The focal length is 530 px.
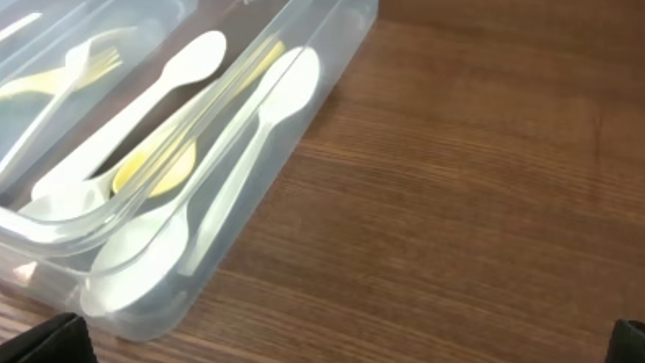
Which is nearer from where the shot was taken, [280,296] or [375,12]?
[280,296]

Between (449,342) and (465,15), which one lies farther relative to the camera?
(465,15)

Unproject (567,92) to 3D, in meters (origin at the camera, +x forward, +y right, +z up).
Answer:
(0.340, 0.162, 0.059)

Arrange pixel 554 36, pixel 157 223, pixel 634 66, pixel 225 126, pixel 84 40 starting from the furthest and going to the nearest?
1. pixel 554 36
2. pixel 634 66
3. pixel 84 40
4. pixel 225 126
5. pixel 157 223

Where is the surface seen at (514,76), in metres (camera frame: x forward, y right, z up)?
(0.353, 0.132, 0.072)

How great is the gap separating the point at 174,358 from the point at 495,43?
29.6cm

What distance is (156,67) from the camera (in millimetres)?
368

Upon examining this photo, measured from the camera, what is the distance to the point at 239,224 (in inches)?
10.58

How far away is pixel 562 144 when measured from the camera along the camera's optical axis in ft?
1.019

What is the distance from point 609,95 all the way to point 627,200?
0.294 feet

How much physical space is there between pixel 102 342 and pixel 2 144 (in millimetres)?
134

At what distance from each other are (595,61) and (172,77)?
0.293 m

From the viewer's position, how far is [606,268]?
10.06 inches

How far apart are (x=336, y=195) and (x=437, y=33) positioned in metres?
0.171

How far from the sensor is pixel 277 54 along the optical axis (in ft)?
0.808

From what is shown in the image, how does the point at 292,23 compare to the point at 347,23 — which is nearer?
the point at 292,23

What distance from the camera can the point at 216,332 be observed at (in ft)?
0.794

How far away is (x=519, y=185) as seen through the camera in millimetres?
291

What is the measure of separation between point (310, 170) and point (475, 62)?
0.493 feet

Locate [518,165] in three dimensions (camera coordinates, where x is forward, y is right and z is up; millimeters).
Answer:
(300, 113, 9)

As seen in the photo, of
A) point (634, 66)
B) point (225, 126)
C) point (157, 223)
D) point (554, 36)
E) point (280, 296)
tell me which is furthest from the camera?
point (554, 36)

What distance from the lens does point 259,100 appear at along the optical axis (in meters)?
0.255

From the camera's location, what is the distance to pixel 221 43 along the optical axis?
37.0 centimetres
